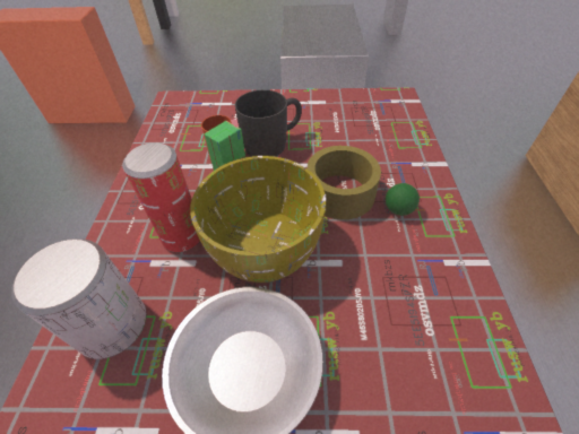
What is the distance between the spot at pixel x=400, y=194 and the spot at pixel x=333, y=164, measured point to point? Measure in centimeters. 11
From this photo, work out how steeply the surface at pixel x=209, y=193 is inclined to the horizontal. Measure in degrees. 87
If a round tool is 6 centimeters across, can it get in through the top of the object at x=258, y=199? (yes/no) Yes
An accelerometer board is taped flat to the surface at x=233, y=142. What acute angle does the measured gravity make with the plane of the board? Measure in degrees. 0
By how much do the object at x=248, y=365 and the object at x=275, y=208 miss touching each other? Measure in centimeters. 1
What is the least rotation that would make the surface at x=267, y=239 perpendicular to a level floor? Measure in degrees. 90
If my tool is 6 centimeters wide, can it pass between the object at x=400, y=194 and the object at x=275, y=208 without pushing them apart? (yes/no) Yes
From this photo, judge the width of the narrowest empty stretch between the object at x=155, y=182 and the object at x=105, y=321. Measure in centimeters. 7
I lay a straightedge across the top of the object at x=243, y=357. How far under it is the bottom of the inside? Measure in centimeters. 3
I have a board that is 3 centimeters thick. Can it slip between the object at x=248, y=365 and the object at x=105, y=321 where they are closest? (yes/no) Yes
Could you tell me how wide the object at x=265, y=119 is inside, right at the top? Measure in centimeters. 7
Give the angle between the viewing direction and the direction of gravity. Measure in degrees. 40
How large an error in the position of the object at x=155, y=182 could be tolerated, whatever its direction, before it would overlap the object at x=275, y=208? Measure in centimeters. 1
